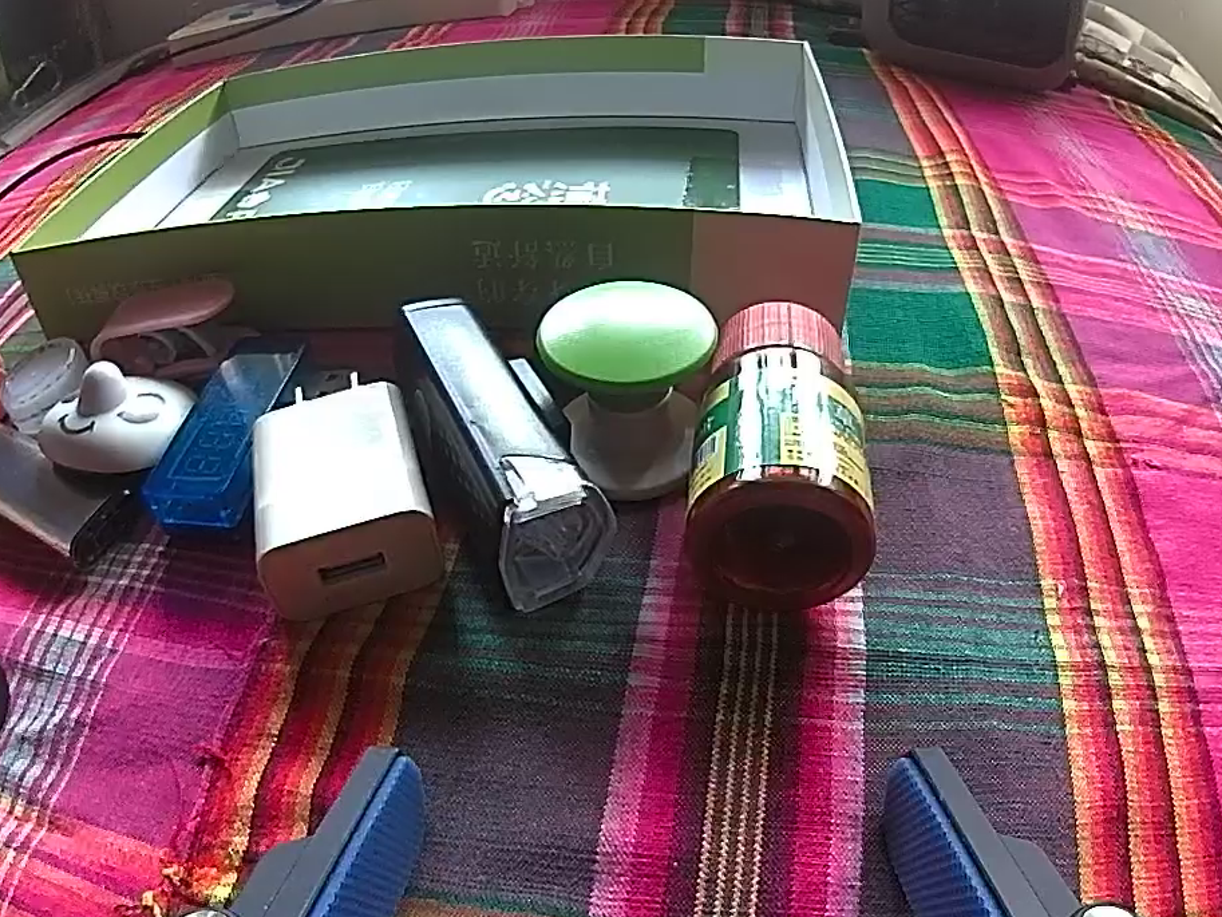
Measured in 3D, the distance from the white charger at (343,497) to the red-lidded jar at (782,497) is 2.9in.
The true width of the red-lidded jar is 1.1in.
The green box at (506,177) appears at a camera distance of 10.0in.
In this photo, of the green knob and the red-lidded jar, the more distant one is the green knob.
